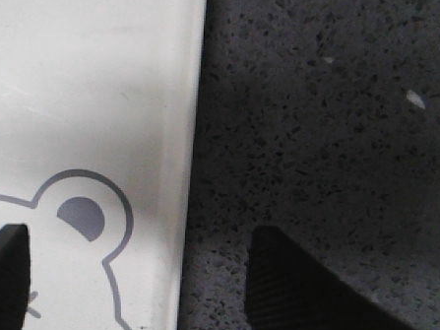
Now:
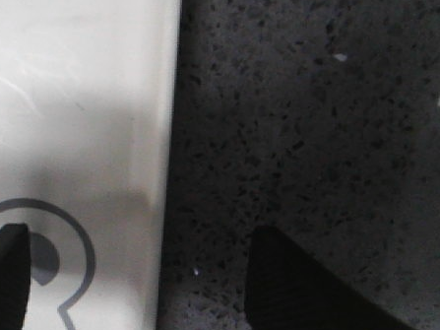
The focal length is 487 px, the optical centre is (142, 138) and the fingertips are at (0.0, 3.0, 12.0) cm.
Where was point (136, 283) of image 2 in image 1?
[165, 241]
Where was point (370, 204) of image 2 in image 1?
[355, 178]
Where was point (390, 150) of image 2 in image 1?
[369, 134]
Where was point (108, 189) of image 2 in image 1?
[145, 164]
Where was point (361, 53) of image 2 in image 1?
[344, 57]
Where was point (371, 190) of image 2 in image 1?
[355, 167]
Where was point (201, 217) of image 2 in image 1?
[218, 188]
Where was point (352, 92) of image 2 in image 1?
[338, 87]
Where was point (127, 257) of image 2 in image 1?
[159, 219]
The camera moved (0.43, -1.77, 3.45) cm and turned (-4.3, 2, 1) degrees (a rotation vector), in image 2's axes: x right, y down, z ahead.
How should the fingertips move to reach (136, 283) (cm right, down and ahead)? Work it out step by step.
Match in image 1: (165, 241)
Lens distortion: small
Corrected for the turn = (165, 241) rotated by (4.3, -2, -1) degrees = (149, 203)
Shift in y = 203 − 283 = -80 px
Pixels from centre = 203 − 138 = 65 px
Depth = (focal length × move down − pixels from centre × move ahead) / shift = (487 × (-1.77) − 65 × 3.45) / (-80) = (-861.99 − 224.25) / (-80) = -1086.24 / (-80) = 13.6 cm
Right of the camera = (x − centre x) × depth / focal length = (136 − 142) × 13.6 / 487 = -0.2 cm
Down from the camera = (y − centre y) × depth / focal length = (283 − 138) × 13.6 / 487 = 4.0 cm
Offset = (right, down, depth) − fingertips = (-0.2, 4.0, 13.6) − (0.0, 3.0, 12.0) = (-0.2, 1.0, 1.6) cm
Between the fingers? maybe
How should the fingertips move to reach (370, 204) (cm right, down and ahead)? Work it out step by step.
Match in image 1: (355, 178)
Lens distortion: small
Corrected for the turn = (355, 178) rotated by (4.3, -2, -1) degrees = (335, 138)
Shift in y = 138 − 204 = -66 px
Pixels from centre = 138 − 138 = 0 px
Depth = (focal length × move down − pixels from centre × move ahead) / shift = (487 × (-1.77) − 0 × 3.45) / (-66) = (-861.99 − 0) / (-66) = -861.99 / (-66) = 13.1 cm
Right of the camera = (x − centre x) × depth / focal length = (370 − 142) × 13.1 / 487 = 6.1 cm
Down from the camera = (y − centre y) × depth / focal length = (204 − 138) × 13.1 / 487 = 1.8 cm
Offset = (right, down, depth) − fingertips = (6.1, 1.8, 13.1) − (0.0, 3.0, 12.0) = (6.1, -1.2, 1.1) cm
Between the fingers? no
